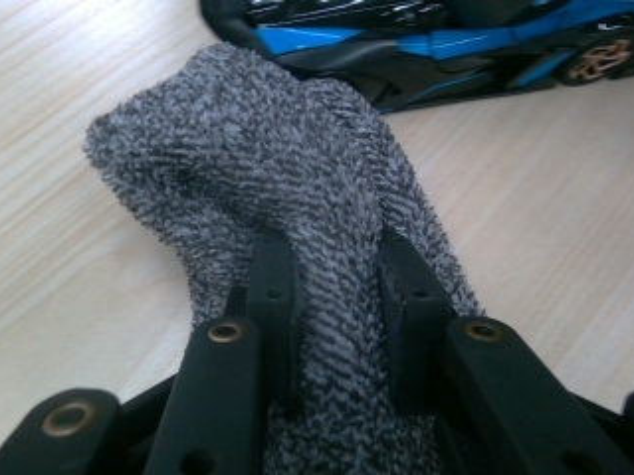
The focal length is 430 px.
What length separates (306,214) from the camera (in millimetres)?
81

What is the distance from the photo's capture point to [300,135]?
8.5 cm

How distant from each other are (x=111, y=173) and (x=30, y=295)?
0.205 feet

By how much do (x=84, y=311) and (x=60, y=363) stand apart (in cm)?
1.5

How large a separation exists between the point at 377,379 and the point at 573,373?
7.2 centimetres

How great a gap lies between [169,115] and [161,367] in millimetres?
68

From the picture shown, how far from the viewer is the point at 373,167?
95mm

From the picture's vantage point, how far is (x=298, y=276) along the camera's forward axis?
0.254 ft

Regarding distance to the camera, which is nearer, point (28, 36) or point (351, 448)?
point (351, 448)

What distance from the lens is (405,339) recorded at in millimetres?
70

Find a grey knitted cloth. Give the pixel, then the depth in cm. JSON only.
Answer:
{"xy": [286, 169], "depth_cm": 8.2}

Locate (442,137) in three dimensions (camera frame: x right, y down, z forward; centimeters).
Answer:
(4.1, -3.3, 14.3)

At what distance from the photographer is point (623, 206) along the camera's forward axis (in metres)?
0.135

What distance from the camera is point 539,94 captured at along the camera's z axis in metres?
0.151

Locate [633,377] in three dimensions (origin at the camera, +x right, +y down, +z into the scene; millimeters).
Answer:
(82, 36, 116)

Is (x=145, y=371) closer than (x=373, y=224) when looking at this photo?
No

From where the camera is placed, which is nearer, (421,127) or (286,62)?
(286,62)

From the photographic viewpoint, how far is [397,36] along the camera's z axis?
0.125m
